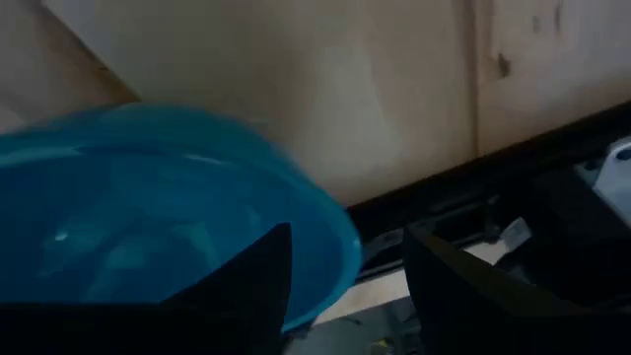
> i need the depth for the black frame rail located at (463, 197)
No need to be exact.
8 inches or so.
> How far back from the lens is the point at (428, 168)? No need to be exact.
Around 8 inches.
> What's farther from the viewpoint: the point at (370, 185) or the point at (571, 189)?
Looks like the point at (370, 185).
